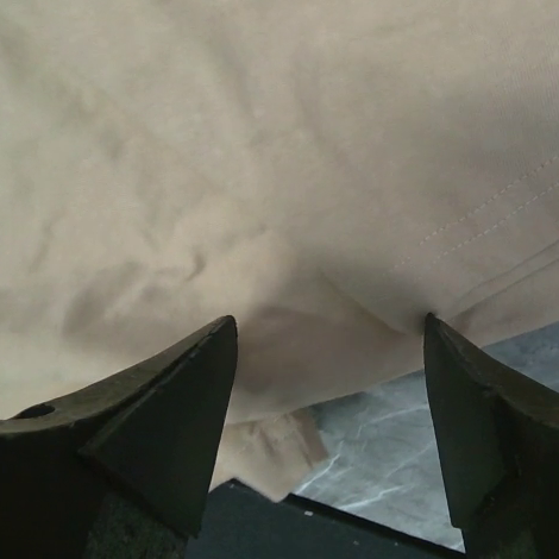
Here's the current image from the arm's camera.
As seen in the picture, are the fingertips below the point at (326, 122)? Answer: yes
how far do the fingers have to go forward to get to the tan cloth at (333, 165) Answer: 1.4 in
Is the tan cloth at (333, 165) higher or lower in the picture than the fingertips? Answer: higher
